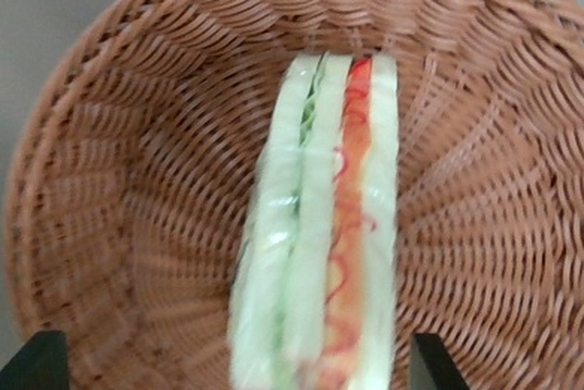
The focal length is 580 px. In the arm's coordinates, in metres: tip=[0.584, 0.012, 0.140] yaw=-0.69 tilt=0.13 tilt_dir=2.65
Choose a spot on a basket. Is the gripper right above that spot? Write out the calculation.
Basket: pixel (522, 178)
Where the gripper would land: (256, 308)
Gap right in the picture ~ 0.108 m
Gap up in the picture ~ 0.019 m
Picture right, in the arm's axes = (cos(yaw), sin(yaw)) = (cos(-0.69), sin(-0.69)) = (0.771, -0.637)
Picture up, in the arm's axes = (-sin(yaw), cos(yaw)) = (0.637, 0.771)
Move = gap right * picture right + gap up * picture up = 0.108 * (0.771, -0.637) + 0.019 * (0.637, 0.771) = (0.095, -0.054) m
New position = tip + move = (0.584, 0.012) + (0.095, -0.054) = (0.679, -0.042) m
Distance to move = sqrt(0.095**2 + (-0.054)**2) = 0.109 m
Lined up (within 0.02 m)? 0.109 >= 0.02, so no
